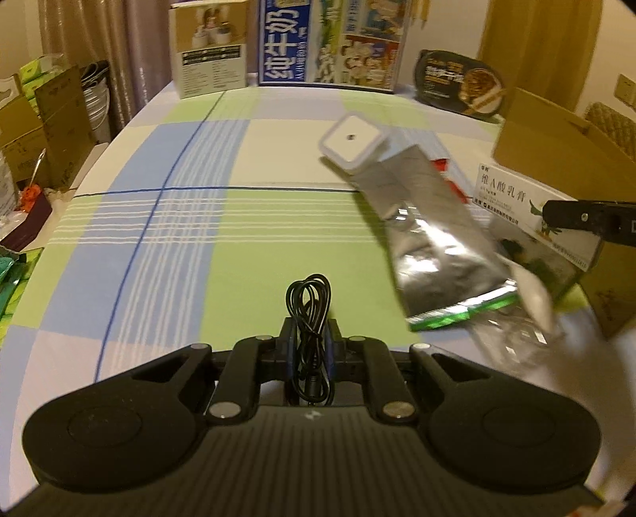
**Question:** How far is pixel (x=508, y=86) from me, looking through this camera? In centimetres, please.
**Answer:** 61.2 cm

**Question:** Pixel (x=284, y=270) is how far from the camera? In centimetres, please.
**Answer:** 22.2 cm

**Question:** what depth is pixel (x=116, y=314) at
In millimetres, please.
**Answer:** 179 mm

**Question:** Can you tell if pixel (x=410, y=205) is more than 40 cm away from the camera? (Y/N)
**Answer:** N

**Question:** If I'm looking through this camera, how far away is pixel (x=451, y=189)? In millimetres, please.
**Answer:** 233 mm

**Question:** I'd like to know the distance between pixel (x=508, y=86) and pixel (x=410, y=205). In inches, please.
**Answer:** 30.3 in

